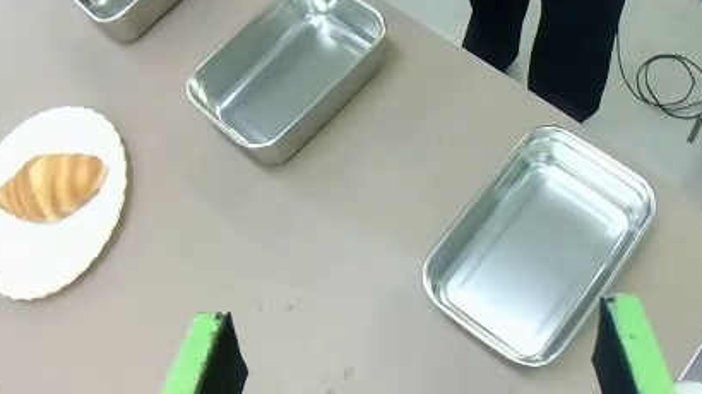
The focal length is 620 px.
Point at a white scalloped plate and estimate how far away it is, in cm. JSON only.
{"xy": [28, 261], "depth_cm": 56.3}
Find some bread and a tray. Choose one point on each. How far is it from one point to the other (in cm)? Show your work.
Bread: at (50, 187), depth ≈ 56.6 cm
Tray: at (529, 259), depth ≈ 52.4 cm
Gap across the image ≈ 47.4 cm
Depth gap = 56.6 - 52.4 = 4.2 cm
Straight-line distance = √(gap across the image² + depth gap²) = √(47.4² + 4.2²) = 47.6 cm
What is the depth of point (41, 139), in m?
0.622
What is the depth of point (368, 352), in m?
0.506
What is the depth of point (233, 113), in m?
0.619
